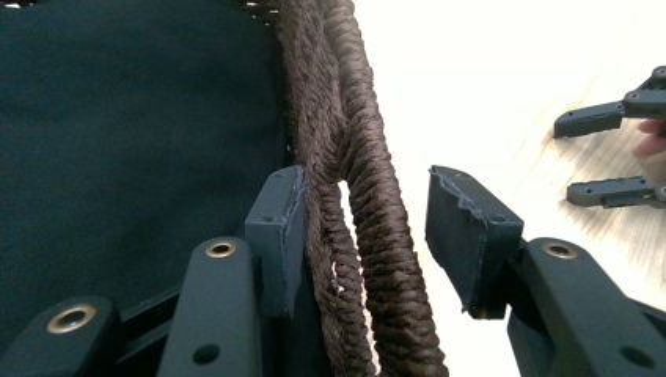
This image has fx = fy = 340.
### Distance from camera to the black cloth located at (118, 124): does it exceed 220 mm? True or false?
false

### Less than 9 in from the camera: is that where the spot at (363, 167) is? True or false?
true

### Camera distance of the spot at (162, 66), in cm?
16.9 cm or so.

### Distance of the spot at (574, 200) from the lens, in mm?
238 mm.

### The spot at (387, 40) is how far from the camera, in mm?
272 mm, roughly.

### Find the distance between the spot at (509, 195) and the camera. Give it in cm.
Roughly 23.8 cm.

